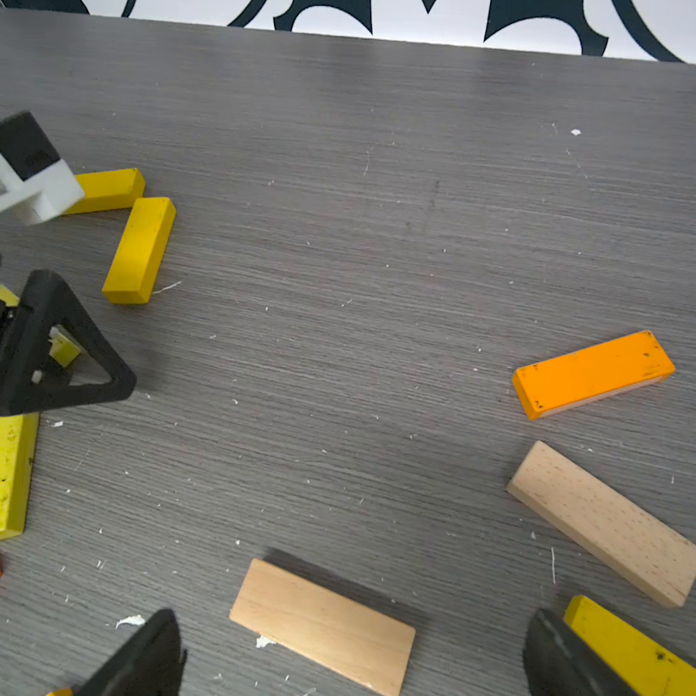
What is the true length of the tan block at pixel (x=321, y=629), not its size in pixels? 89 millimeters
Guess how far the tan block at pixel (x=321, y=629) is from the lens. 208 millimeters
